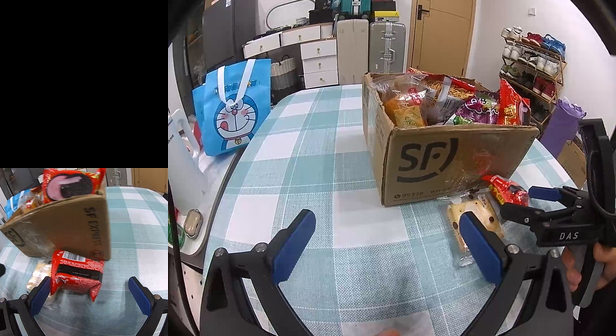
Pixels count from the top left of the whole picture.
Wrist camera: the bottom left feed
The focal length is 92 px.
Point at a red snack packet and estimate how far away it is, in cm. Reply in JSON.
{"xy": [77, 273], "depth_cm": 10.9}
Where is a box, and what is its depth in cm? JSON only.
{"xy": [74, 226], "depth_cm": 9.9}
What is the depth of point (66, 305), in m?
0.123
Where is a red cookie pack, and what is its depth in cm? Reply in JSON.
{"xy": [69, 184], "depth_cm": 7.3}
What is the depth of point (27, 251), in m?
0.179
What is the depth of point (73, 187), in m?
0.074
